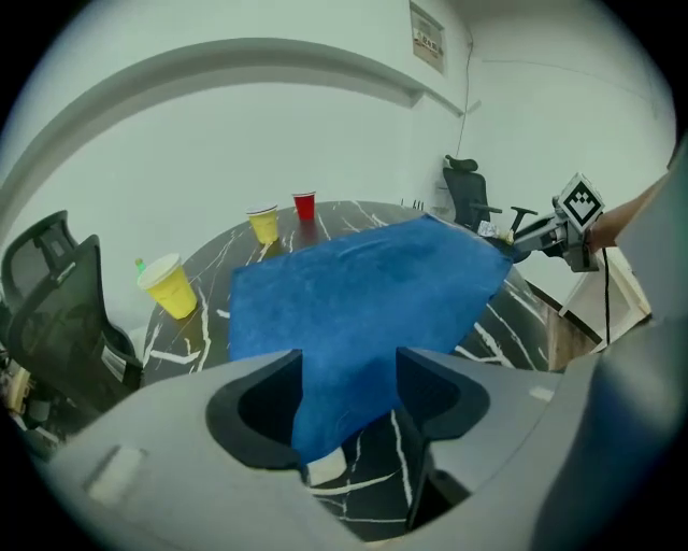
In this image, the depth of the surface at (332, 222) is roughly 0.455 m.
In this image, the depth of the red cup near (304, 206) is roughly 0.453 m.
In this image, the depth of the surface at (468, 198) is roughly 1.152 m.
In this image, the depth of the towel near (355, 301) is roughly 0.216 m.
In this image, the depth of the surface at (203, 229) is roughly 0.661 m.
In this image, the depth of the surface at (485, 262) is roughly 0.291 m.
